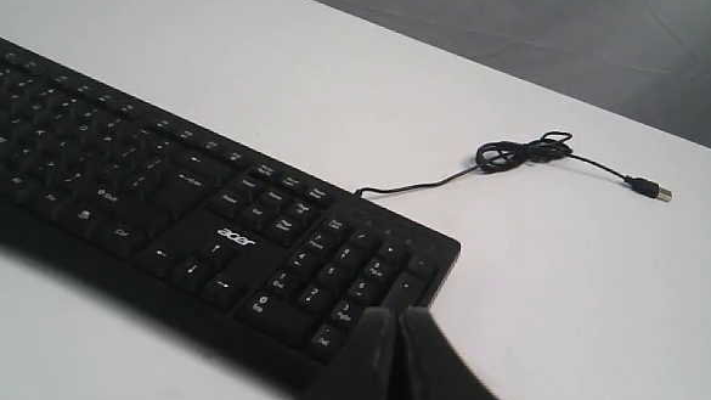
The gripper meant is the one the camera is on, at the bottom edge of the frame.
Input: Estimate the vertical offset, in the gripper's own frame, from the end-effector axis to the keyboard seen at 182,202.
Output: Move the gripper 4.1 centimetres down.
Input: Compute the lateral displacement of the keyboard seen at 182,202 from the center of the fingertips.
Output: Looks like 11.8 centimetres to the left.
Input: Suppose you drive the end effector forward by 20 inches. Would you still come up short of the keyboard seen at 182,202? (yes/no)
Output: No.
